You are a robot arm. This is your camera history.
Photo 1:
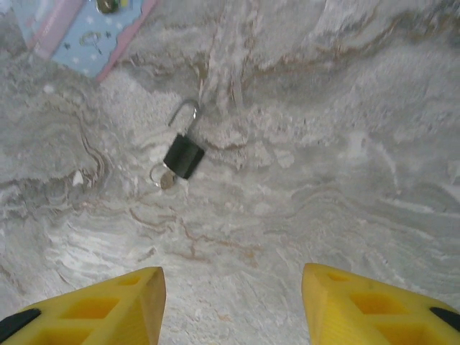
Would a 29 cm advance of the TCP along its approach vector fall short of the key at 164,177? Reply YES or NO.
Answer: NO.
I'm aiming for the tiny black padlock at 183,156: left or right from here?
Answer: Left.
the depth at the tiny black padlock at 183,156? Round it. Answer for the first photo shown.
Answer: Roughly 23 cm.
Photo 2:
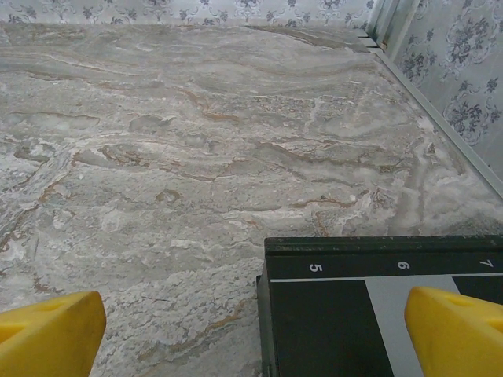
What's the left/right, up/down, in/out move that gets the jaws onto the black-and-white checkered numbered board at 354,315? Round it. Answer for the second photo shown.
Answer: 4 cm right / 2 cm down / 2 cm forward.
